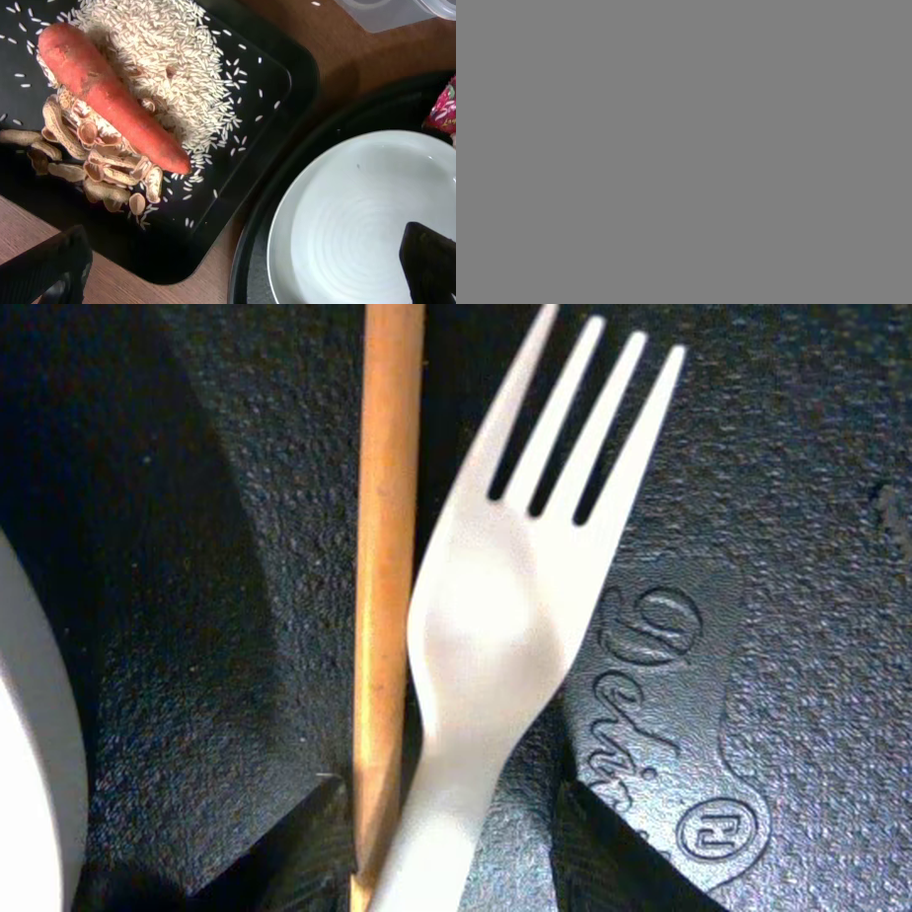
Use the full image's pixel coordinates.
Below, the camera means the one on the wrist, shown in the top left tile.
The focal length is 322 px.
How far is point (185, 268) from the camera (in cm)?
22.7
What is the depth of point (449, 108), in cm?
24.8
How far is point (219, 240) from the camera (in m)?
0.260
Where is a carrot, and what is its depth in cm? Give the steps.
Pixel: (106, 97)
Opposite edges: (46, 28), (169, 171)
Size in pixels = √((169 − 46)² + (171 − 28)²) = 189 px
True size ≈ 12.0 cm
Depth = focal length × true size / size in pixels = 322 × 12.0 / 189 = 20.4 cm
